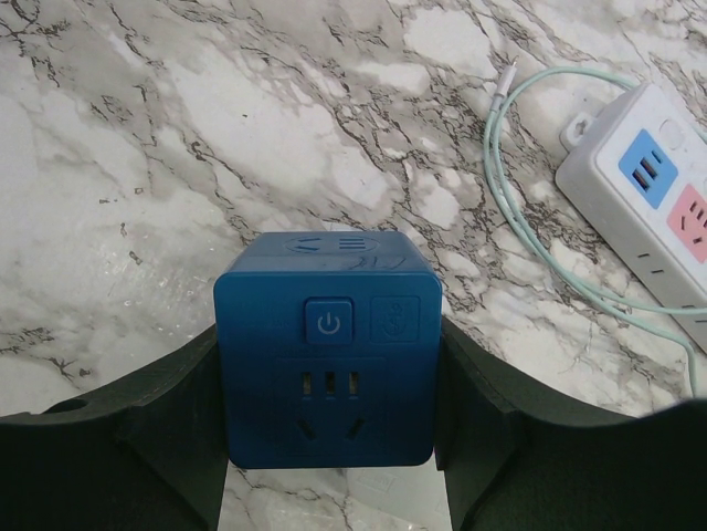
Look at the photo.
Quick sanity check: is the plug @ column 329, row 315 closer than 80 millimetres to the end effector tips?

yes

